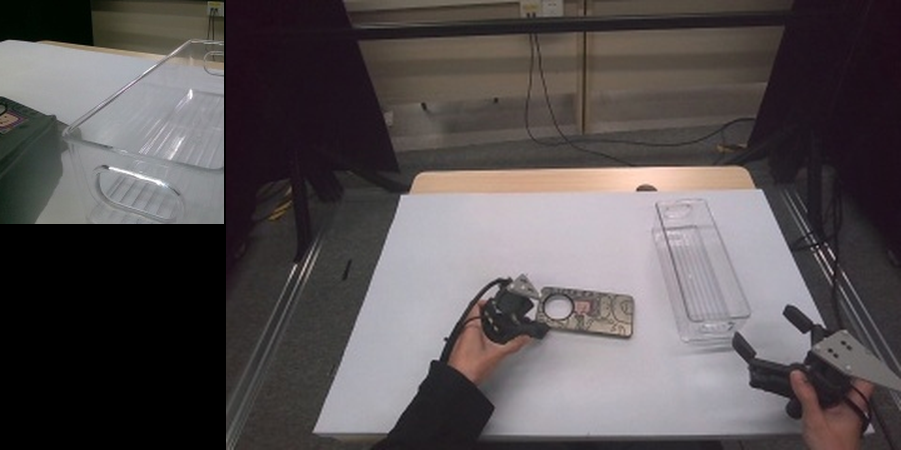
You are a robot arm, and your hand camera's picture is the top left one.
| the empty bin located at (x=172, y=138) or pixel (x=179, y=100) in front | empty bin located at (x=172, y=138) |
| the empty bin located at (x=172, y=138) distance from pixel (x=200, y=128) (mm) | 38 |
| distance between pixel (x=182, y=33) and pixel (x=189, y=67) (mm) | 1319 |
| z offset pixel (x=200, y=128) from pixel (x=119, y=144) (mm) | 64 |
